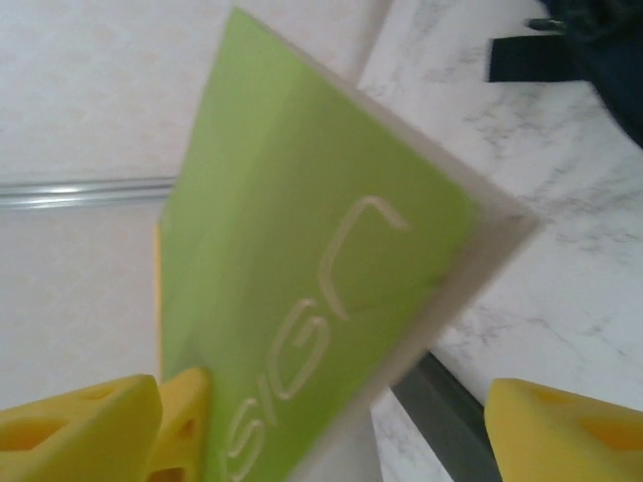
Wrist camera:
<question>Please verify whether the lens is less than 4 inches from the black strap near (527, 55).</question>
<answer>no</answer>
<question>How far away does pixel (585, 383) sit from the point where this was shot? Report lengths in inches.</question>
<answer>roughly 9.0 inches</answer>
<question>What is the Euclidean distance between pixel (77, 157) and the black strap near (527, 55)? Report lengths in inches.</question>
<answer>roughly 23.8 inches</answer>
<question>What distance is pixel (542, 113) from the camera at? Report lengths in inches.</question>
<answer>roughly 9.5 inches</answer>
<question>What's the spatial distance between pixel (337, 458) and pixel (542, 113)? Report lengths in inches.</question>
<answer>roughly 23.2 inches</answer>
<question>Depth of pixel (50, 162) from the viewer? Report lengths in inches.</question>
<answer>roughly 23.0 inches</answer>
<question>Please identify which of pixel (77, 157) and pixel (488, 35) is nearest the camera.</question>
<answer>pixel (488, 35)</answer>
<question>Can you estimate how far pixel (488, 35) is from pixel (585, 383)? Report lengths in inches.</question>
<answer>roughly 9.4 inches</answer>
